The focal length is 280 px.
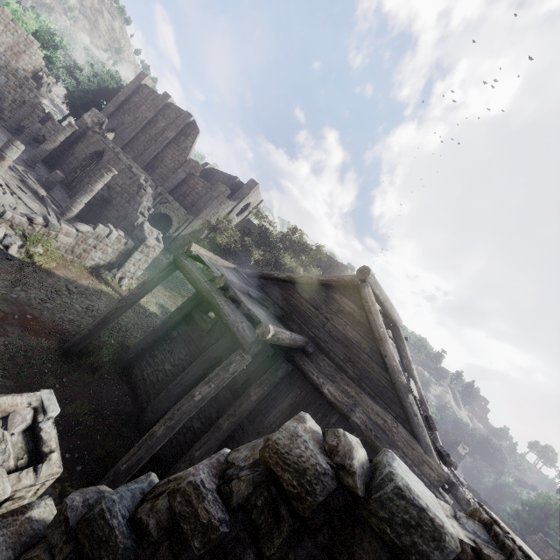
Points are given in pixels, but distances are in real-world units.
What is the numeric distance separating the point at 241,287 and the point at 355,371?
13.6ft

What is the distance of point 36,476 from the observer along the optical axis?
401cm

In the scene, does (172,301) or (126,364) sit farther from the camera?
(172,301)

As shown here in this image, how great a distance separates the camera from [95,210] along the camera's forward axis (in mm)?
18219

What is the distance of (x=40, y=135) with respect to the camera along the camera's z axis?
82.1 ft

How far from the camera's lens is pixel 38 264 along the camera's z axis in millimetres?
11648

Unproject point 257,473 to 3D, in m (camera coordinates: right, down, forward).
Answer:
(-0.22, 1.87, 2.70)

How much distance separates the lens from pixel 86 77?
41.9 m

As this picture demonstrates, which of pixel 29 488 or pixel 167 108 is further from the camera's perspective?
pixel 167 108

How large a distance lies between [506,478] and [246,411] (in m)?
57.0

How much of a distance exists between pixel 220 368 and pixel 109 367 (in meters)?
5.85

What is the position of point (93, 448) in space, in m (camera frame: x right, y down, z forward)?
(-4.84, 4.36, 7.25)

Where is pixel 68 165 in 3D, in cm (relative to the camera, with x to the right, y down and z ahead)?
(-1630, -881, 2159)

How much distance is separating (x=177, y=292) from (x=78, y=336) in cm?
1376

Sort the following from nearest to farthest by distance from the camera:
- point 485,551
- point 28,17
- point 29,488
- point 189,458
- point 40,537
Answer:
point 485,551 → point 40,537 → point 29,488 → point 189,458 → point 28,17

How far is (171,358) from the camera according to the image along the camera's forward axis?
400 inches

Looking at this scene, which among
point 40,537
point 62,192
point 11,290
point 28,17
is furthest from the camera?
point 28,17

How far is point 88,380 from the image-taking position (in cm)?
864

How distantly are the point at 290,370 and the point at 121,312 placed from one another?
5.88 m

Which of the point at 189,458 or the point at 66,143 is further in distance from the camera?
the point at 66,143

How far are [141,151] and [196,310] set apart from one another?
32957mm

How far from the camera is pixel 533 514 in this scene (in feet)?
86.4

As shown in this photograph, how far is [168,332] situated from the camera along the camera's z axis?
10852mm
